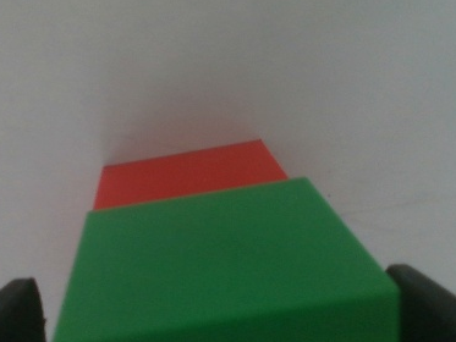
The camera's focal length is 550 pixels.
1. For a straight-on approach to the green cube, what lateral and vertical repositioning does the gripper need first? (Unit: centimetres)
0.2 centimetres to the right, 2.1 centimetres up.
